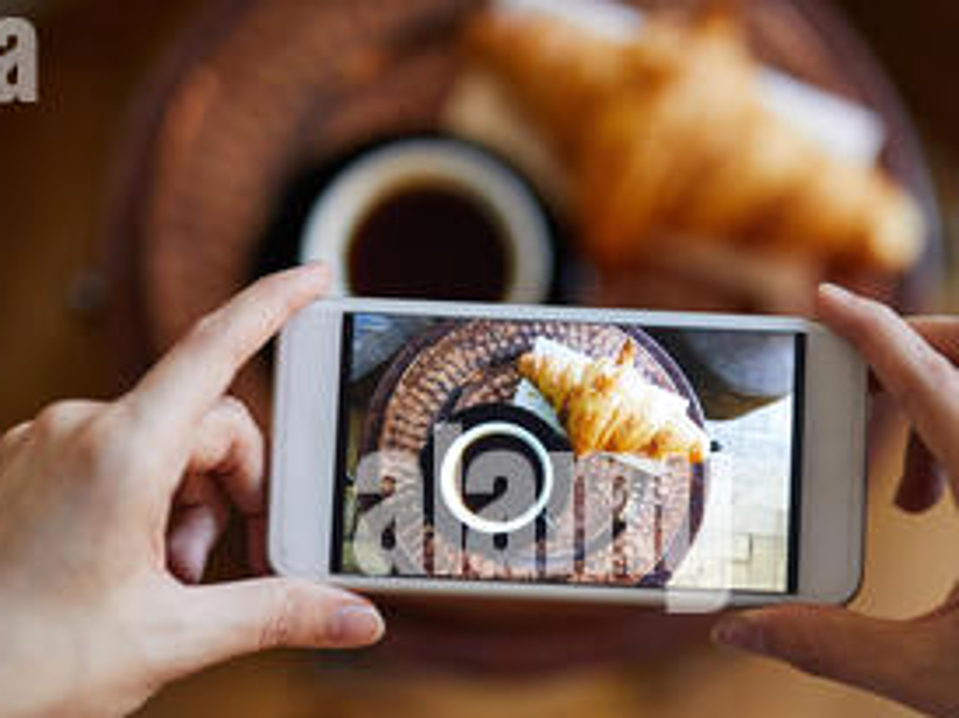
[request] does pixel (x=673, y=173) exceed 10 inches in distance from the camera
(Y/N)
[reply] Y
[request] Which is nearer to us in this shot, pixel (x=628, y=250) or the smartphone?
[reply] smartphone
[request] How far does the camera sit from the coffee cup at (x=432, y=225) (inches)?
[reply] 19.9
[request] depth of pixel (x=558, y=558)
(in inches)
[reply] 16.5
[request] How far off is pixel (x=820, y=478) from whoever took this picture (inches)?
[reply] 16.6
